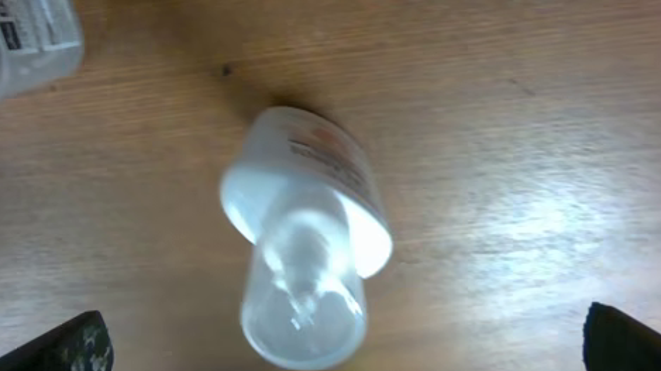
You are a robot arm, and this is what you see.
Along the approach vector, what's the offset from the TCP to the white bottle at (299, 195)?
About 4.9 cm, forward only.
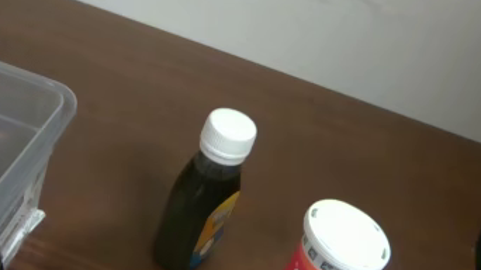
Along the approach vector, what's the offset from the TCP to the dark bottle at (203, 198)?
About 14.5 cm, forward only.
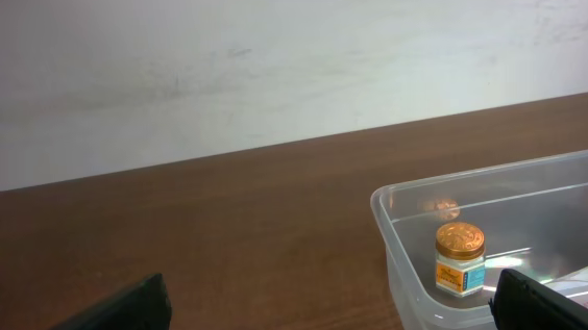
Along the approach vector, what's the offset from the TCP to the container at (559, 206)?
About 19.9 cm, forward only.
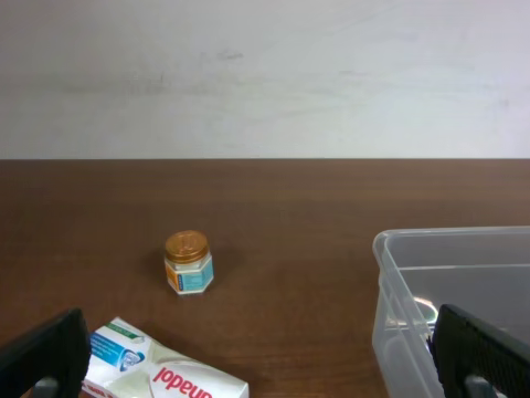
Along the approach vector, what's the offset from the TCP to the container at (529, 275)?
About 16.2 cm, forward only.
